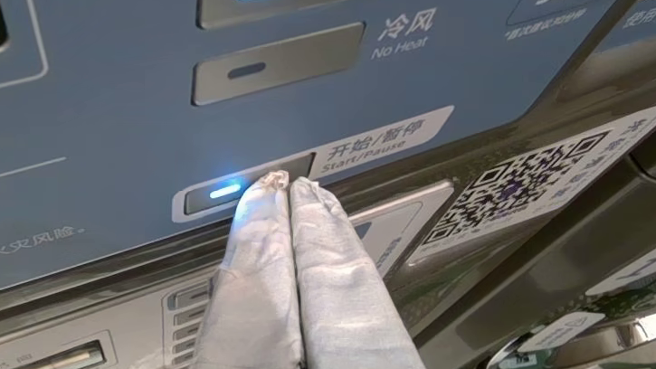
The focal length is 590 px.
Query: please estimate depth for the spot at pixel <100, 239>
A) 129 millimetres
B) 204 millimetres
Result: A)
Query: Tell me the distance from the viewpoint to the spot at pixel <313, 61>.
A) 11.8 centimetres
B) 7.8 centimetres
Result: A)
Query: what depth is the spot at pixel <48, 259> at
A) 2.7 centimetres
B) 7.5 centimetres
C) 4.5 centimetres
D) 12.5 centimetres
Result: D)
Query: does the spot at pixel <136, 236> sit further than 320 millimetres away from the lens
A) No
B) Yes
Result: A)
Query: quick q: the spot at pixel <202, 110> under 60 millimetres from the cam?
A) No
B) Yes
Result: A)
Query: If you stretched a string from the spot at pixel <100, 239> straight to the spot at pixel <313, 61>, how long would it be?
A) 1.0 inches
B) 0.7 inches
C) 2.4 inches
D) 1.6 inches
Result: C)
